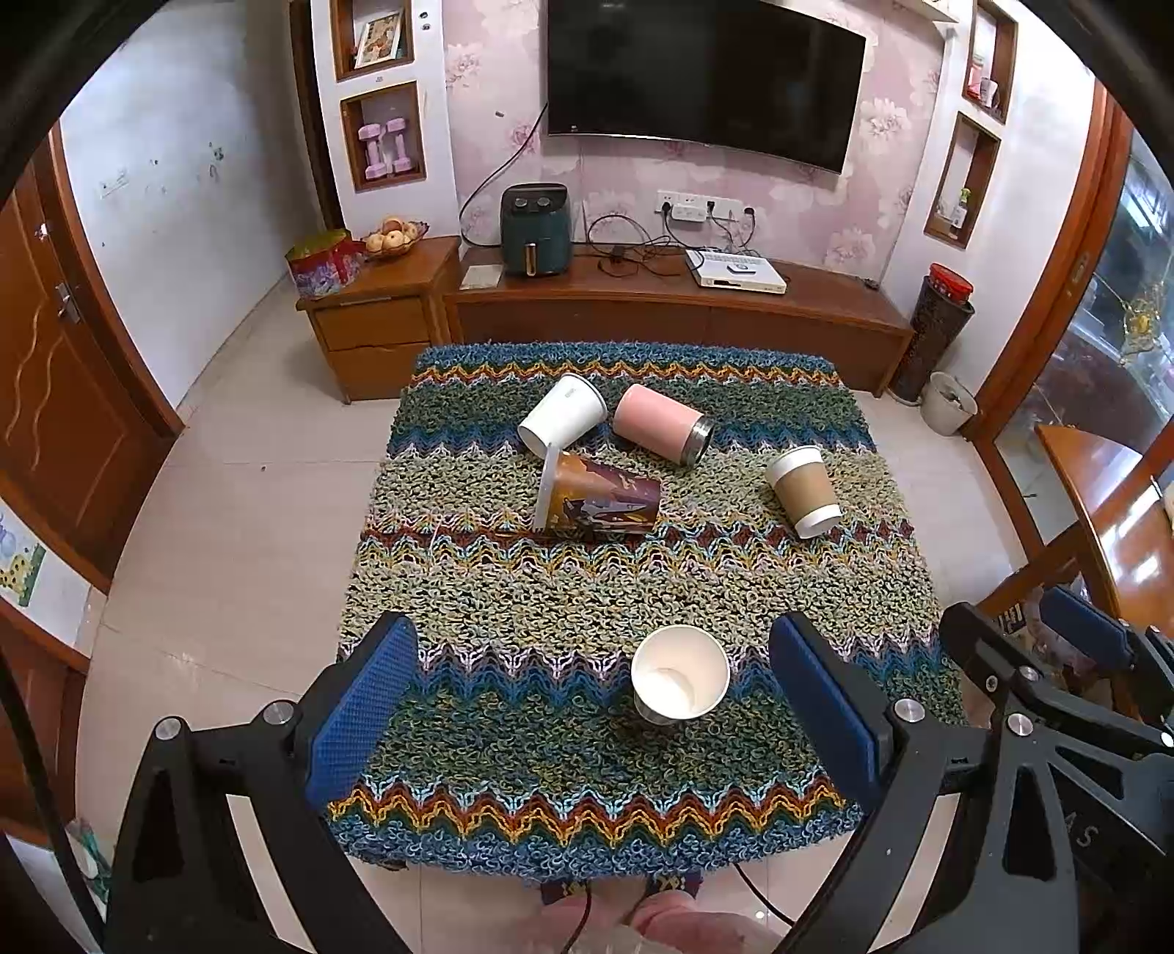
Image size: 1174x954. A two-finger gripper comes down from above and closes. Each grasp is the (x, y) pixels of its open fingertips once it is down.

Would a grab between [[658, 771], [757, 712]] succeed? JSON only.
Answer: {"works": false, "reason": "misses"}

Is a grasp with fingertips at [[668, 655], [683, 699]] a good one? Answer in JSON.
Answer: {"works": false, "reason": "misses"}

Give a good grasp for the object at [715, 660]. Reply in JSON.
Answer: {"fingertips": [[633, 638], [721, 713]]}

